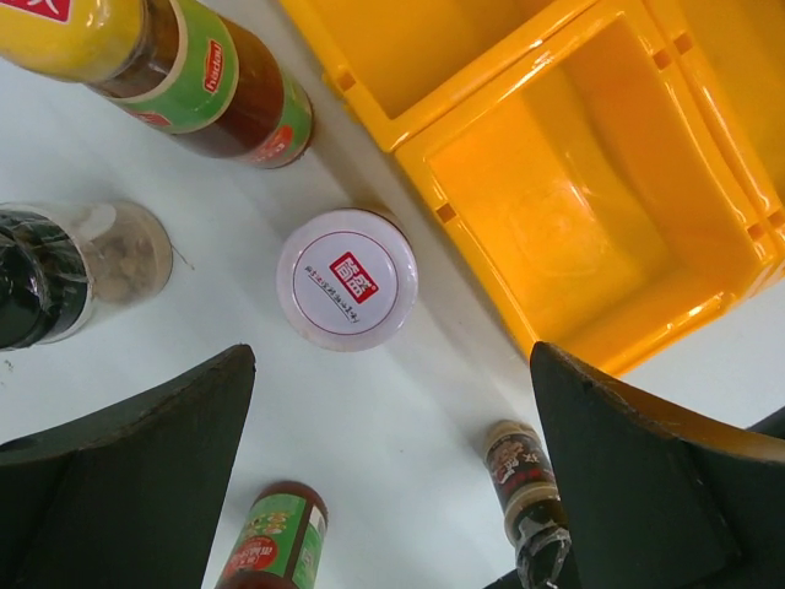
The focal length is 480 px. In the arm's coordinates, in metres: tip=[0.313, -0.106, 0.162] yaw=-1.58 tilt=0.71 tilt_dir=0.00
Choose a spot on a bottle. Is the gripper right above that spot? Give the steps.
Bottle: pixel (276, 552)
Spot straight below the gripper: (394, 316)
Offset right in the picture ≈ -0.068 m
Offset up in the picture ≈ -0.141 m
Picture right, in the arm's axes = (cos(yaw), sin(yaw)) = (cos(-1.58), sin(-1.58)) = (-0.009, -1.000)
Picture up, in the arm's axes = (-sin(yaw), cos(yaw)) = (1.000, -0.009)
Move = offset right × picture right + offset up × picture up = -0.068 × (-0.009, -1.000) + (-0.141) × (1.000, -0.009) = (-0.140, 0.069) m
New position = tip + move = (0.313, -0.106) + (-0.140, 0.069) = (0.173, -0.037) m
Length of the move = √((-0.140)² + 0.069²) = 0.156 m
Lined up (within 0.02 m)? 0.156 ≥ 0.02, so no
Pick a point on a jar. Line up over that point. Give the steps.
Jar: pixel (77, 263)
Spot straight below the gripper: (394, 316)
Offset right in the picture ≈ -0.137 m
Offset up in the picture ≈ 0.024 m
Picture right, in the arm's axes = (cos(yaw), sin(yaw)) = (cos(-1.58), sin(-1.58)) = (-0.009, -1.000)
Picture up, in the arm's axes = (-sin(yaw), cos(yaw)) = (1.000, -0.009)
Move = offset right × picture right + offset up × picture up = -0.137 × (-0.009, -1.000) + 0.024 × (1.000, -0.009) = (0.025, 0.137) m
New position = tip + move = (0.313, -0.106) + (0.025, 0.137) = (0.338, 0.031) m
Length of the move = √(0.025² + 0.137²) = 0.139 m
Already lined up (within 0.02 m)? 0.139 ≥ 0.02, so no
